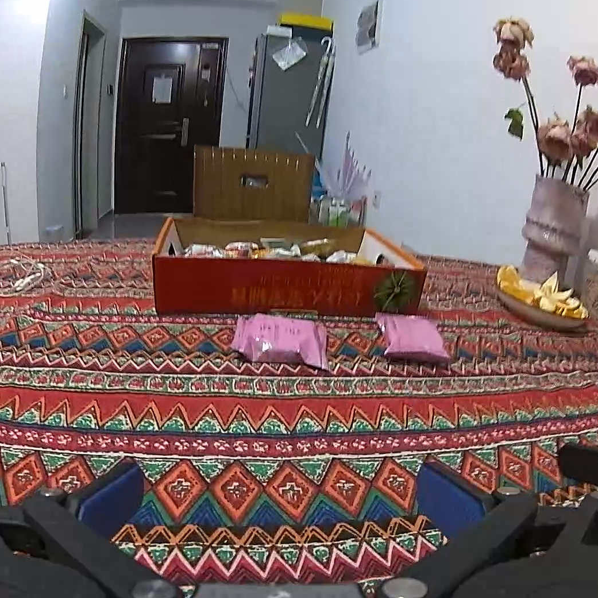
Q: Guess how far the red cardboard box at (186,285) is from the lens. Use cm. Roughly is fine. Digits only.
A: 47
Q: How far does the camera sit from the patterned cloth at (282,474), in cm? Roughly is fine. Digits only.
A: 28
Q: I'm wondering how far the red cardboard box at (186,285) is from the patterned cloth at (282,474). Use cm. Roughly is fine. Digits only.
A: 27
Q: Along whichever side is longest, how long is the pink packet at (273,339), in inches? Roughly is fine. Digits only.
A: 4
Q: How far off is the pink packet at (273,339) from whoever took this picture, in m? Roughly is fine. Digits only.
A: 0.41
